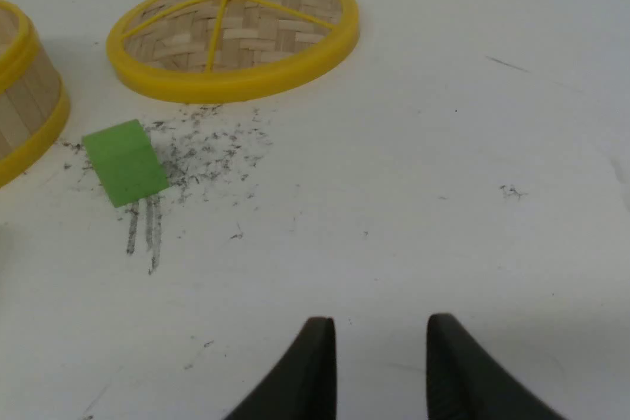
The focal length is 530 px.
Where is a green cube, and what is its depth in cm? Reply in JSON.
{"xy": [129, 171], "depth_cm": 31.9}
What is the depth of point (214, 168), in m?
0.350
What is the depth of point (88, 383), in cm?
24.6
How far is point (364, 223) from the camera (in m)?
0.303
